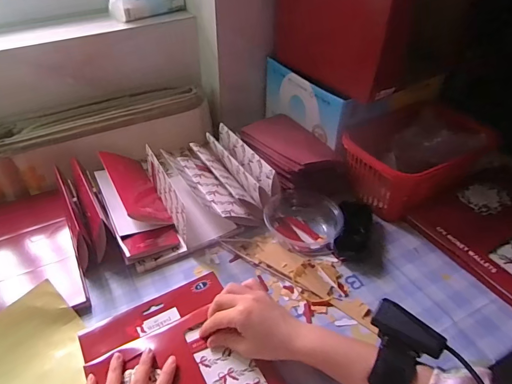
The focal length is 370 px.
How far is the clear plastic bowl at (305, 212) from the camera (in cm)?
57.8
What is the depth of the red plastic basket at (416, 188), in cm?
62.9
